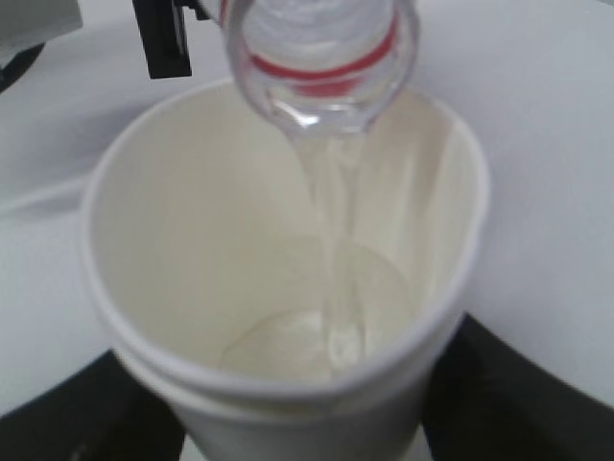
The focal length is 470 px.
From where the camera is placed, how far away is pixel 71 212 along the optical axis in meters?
0.234

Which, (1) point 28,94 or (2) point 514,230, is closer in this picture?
(2) point 514,230

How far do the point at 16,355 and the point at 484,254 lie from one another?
18.7 centimetres

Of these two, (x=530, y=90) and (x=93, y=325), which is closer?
(x=93, y=325)

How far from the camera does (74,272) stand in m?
0.207

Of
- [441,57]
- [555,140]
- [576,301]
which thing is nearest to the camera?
[576,301]

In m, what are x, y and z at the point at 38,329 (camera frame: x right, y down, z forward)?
(-0.106, 0.046, 0.186)

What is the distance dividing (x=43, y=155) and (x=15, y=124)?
0.045 metres

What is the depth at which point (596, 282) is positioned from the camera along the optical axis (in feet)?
0.595

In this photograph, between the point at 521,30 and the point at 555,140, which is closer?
the point at 555,140

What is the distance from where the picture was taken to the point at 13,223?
0.230m

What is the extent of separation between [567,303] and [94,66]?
0.332m

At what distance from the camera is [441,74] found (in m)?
0.303

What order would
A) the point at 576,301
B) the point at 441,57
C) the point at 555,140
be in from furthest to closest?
the point at 441,57 → the point at 555,140 → the point at 576,301

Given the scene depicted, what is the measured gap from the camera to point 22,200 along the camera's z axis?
0.794ft

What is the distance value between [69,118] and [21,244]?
0.107 metres

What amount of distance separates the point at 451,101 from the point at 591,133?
7.5 cm

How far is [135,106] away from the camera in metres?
0.301

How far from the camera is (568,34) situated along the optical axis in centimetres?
32.6

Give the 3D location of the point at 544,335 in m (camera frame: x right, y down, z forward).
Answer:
(0.083, 0.043, 0.168)

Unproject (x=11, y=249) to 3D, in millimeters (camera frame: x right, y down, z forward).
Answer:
(-136, 17, 218)

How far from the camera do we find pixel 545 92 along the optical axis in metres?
0.278

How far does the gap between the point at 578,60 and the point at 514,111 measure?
0.250ft
